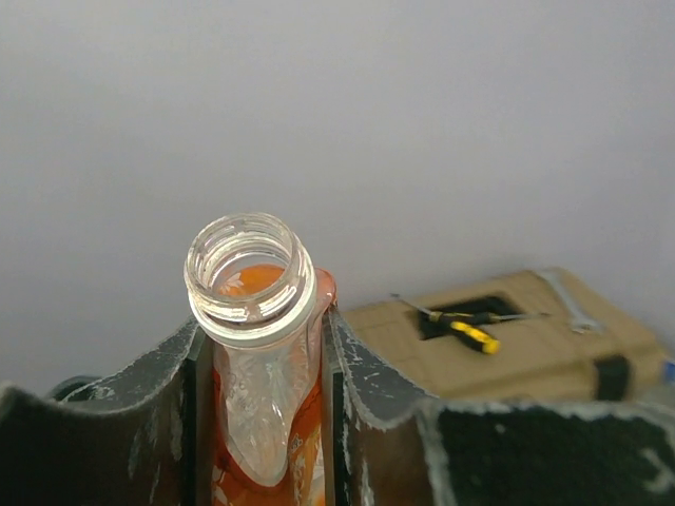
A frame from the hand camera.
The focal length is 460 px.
What's the difference between how far the spot at [401, 260] is and how far the spot at [366, 61] is from the camera?
Answer: 5.8 inches
What's the difference between how far the spot at [658, 121] is and how far the spot at [458, 71] is from the camera?
Answer: 4.9 inches
How far away does the spot at [111, 265] sit from the point where this was shot?
Answer: 25.0 inches
Could you estimate how far the spot at [481, 146] is from the camera?
Answer: 28.0 inches
Camera-to-spot at [334, 109] range?
Answer: 24.7 inches
Using depth, how far is the spot at [658, 121] from the spot at [481, 146]?
Answer: 12.1 inches
